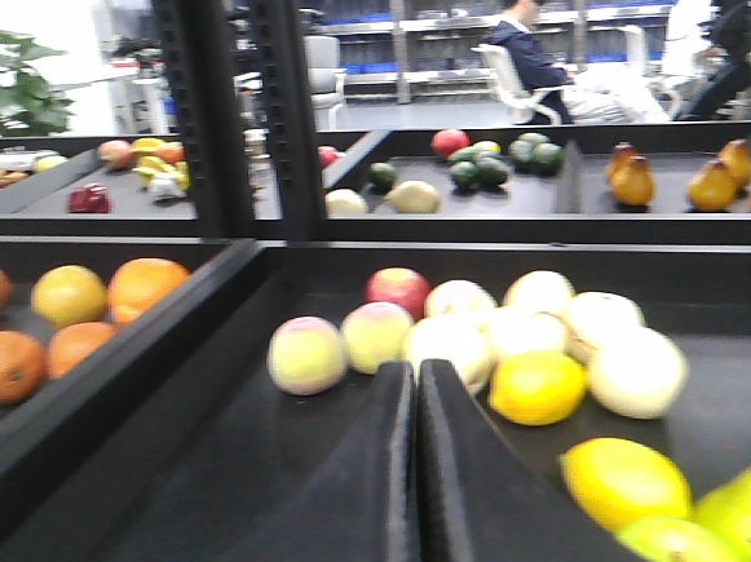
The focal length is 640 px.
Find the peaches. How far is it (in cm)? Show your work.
Location: (308, 353)
Edges: (268, 355), (347, 355)
Apparent size = 347 - 268 = 79 px
True size ≈ 7.8 cm
Distance = focal length × true size / apparent size = 640 × 7.8 / 79 = 63.2 cm
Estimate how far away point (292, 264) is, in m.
0.875
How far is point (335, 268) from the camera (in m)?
0.865
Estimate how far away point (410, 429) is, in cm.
9.3
